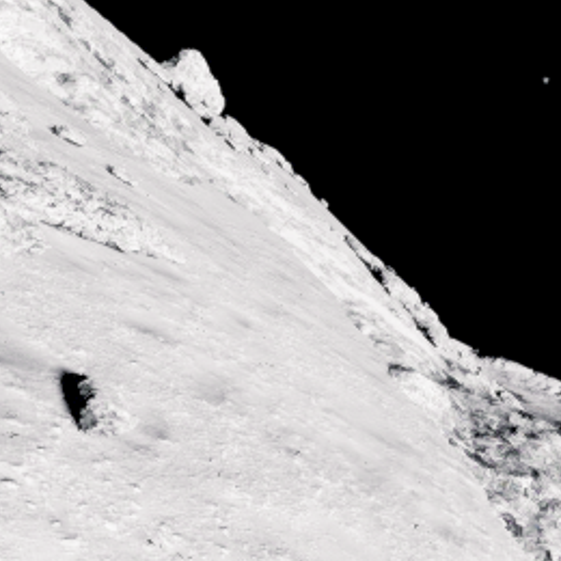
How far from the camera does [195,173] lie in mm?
17427

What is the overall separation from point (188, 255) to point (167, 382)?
4548 mm

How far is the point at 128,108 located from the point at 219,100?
25.2 meters

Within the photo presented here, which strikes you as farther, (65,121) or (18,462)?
(65,121)

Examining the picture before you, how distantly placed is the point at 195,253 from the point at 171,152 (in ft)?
18.3

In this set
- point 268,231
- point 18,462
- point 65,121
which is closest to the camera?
point 18,462

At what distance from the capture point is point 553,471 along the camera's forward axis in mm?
12290

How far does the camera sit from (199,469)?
625 cm

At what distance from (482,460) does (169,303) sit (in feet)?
21.0

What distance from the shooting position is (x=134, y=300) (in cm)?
891

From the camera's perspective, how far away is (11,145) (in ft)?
32.1

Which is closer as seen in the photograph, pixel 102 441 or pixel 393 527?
pixel 102 441

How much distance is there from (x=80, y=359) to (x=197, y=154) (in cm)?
1350

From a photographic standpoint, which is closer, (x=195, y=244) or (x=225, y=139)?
(x=195, y=244)

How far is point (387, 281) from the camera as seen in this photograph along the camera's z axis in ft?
76.1

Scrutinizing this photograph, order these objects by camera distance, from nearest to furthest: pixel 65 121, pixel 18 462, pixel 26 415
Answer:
pixel 18 462
pixel 26 415
pixel 65 121

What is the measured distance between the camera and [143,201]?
503 inches

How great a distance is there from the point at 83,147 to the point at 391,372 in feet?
21.5

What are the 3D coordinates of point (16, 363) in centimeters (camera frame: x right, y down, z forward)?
(-207, 74, 623)

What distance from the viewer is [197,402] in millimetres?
7407

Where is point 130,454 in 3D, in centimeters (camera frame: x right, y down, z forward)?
(-119, 145, 590)

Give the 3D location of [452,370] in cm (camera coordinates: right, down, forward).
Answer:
(453, 234, 1785)

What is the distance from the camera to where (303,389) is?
31.7 ft
